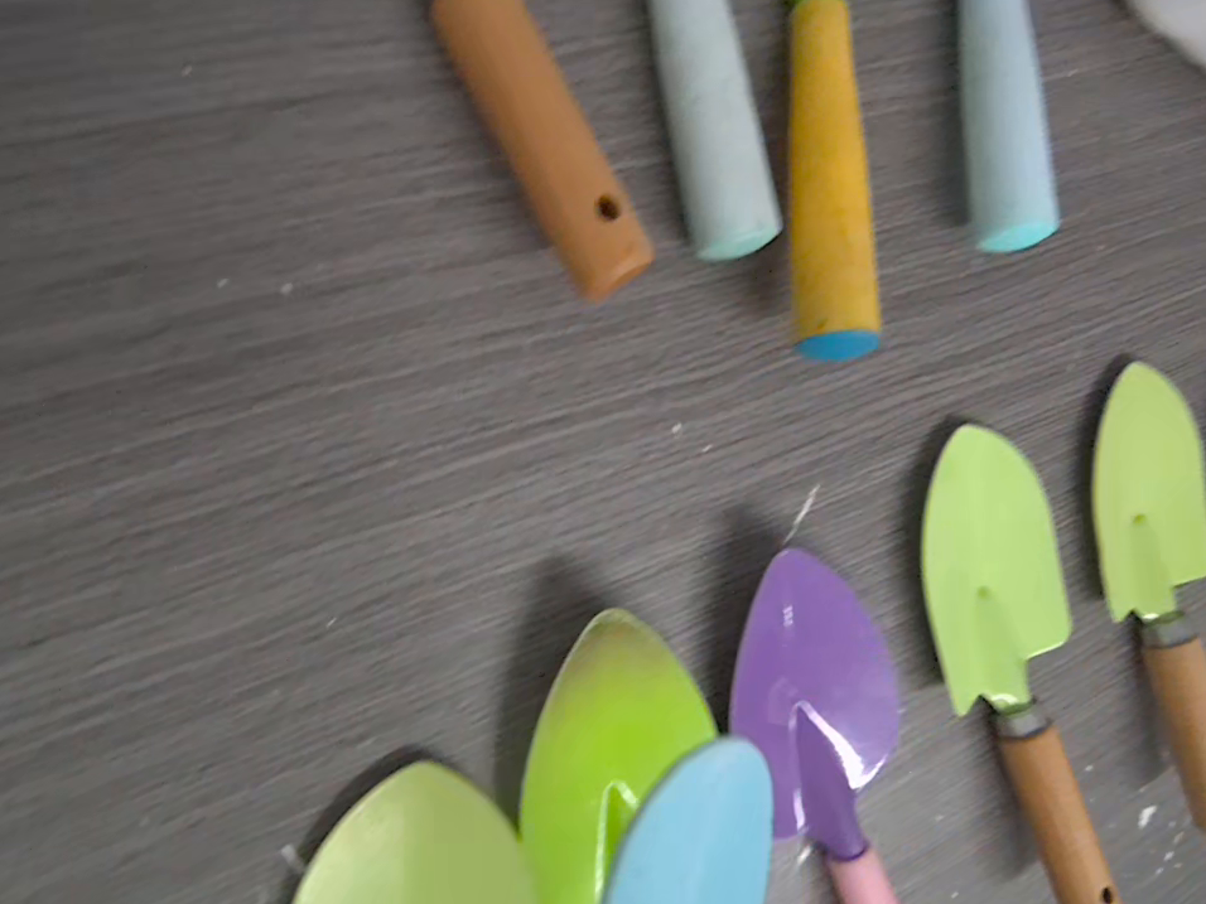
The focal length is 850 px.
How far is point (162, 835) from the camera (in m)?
0.216
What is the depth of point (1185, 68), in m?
0.343
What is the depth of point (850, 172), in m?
0.248
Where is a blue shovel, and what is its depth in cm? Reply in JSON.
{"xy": [1013, 212], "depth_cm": 27.7}
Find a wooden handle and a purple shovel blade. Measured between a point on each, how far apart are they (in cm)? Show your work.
Wooden handle: at (492, 38), depth: about 21.0 cm
Purple shovel blade: at (811, 680), depth: about 28.2 cm
Difference in the image plane: about 18.9 cm
Depth difference = 28.2 - 21.0 = 7.2 cm
Straight-line distance = sqrt(difference in the image plane^2 + depth difference^2) = sqrt(18.9^2 + 7.2^2) = 20.2 cm
